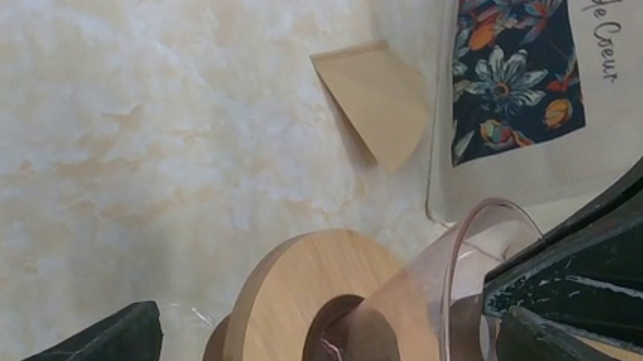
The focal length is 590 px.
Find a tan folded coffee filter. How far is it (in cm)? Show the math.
Location: (373, 104)
Opposite edges: (351, 47), (417, 147)
Apparent size = sqrt((417 - 351)**2 + (147 - 47)**2) = 120 px
True size ~ 11.0 cm
Distance = focal length * true size / apparent size = 590 * 11.0 / 120 = 54.1 cm
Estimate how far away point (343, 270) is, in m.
0.255
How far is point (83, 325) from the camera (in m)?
0.316
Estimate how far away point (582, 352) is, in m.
0.109
